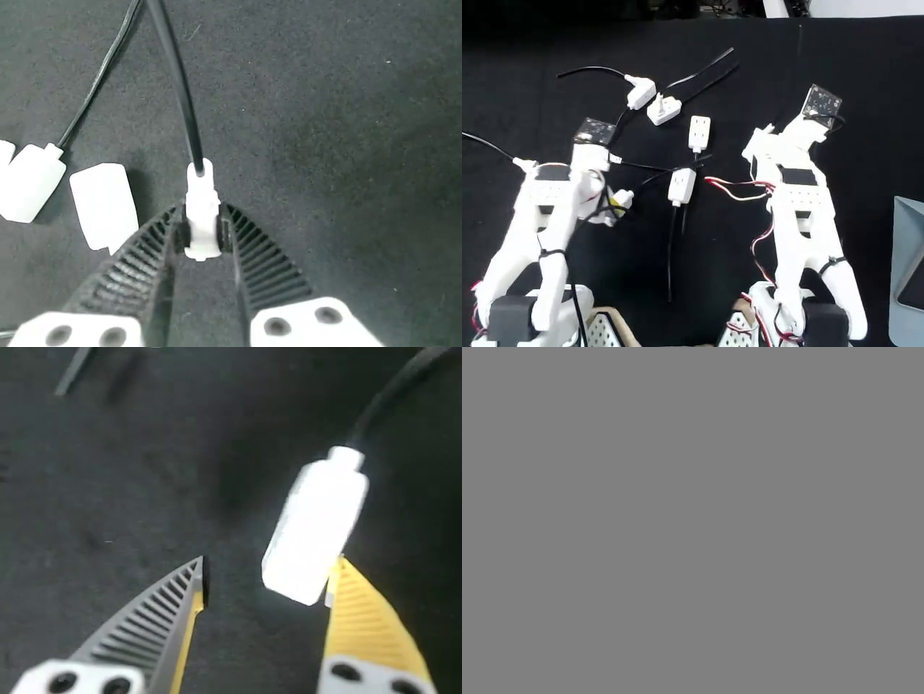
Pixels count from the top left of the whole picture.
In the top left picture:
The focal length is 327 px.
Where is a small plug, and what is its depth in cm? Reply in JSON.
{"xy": [200, 206], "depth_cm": 12.4}
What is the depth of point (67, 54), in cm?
25.5
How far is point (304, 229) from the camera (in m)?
0.176
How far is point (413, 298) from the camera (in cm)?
15.5
